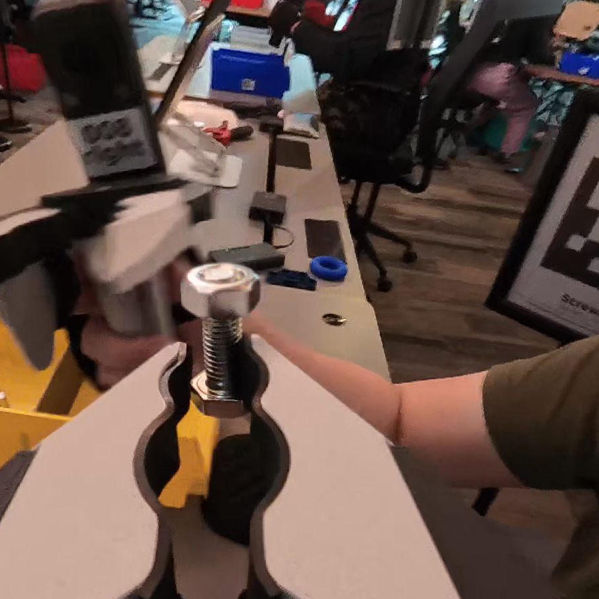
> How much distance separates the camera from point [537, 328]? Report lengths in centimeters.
Roughly 86.9 centimeters.
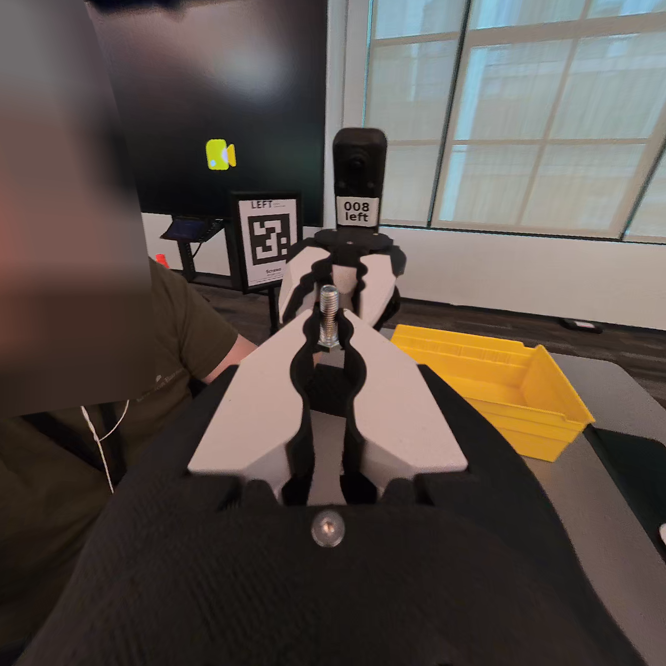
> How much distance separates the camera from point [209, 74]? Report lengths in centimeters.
Roughly 131.7 centimeters.
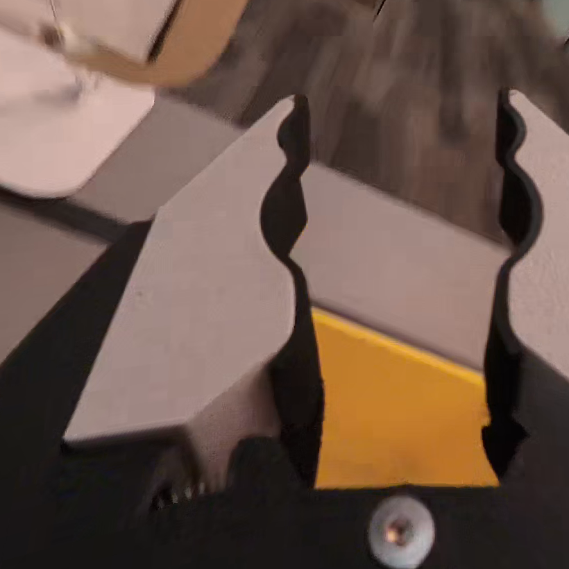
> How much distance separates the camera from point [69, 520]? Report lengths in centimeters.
Roughly 6.8 centimeters.
